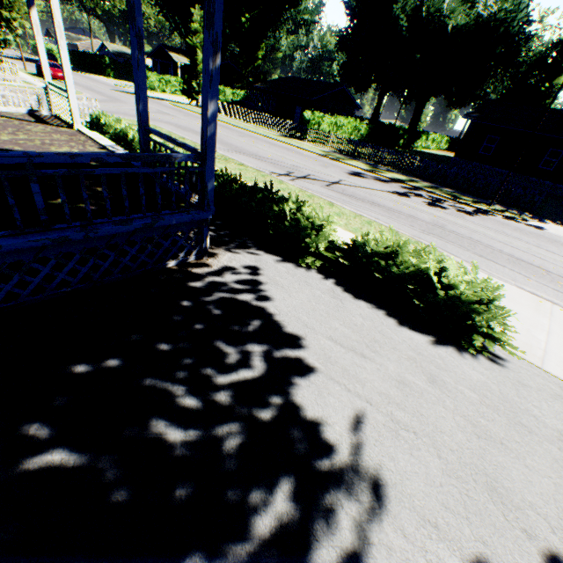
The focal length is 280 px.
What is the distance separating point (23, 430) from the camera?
9.10 ft

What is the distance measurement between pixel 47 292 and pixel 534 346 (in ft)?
28.2

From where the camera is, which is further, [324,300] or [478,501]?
[324,300]

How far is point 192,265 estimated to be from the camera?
18.8 ft

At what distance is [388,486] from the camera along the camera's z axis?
9.68ft

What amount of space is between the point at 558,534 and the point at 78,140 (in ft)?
40.5

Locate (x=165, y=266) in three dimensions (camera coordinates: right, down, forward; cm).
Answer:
(-225, -28, 548)

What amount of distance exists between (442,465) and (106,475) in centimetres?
355

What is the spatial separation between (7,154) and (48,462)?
3296 mm

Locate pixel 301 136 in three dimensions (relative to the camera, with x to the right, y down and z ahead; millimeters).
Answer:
(1790, -13084, 25453)

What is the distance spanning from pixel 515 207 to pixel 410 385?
1961 centimetres

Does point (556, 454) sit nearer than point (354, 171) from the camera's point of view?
Yes

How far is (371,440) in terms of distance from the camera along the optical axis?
3.34 metres

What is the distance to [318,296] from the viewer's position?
18.5 ft

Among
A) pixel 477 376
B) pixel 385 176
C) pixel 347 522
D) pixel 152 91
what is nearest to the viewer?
pixel 347 522

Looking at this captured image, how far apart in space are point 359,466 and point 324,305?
9.19ft

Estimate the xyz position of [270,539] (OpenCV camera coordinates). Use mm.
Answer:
(-95, 2230, 2432)

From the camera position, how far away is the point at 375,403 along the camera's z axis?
12.4 feet

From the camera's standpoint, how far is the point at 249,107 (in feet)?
118

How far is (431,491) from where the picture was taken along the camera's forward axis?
118 inches

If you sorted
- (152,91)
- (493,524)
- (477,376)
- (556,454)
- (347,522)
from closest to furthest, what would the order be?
(347,522)
(493,524)
(556,454)
(477,376)
(152,91)

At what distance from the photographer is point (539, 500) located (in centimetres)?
311
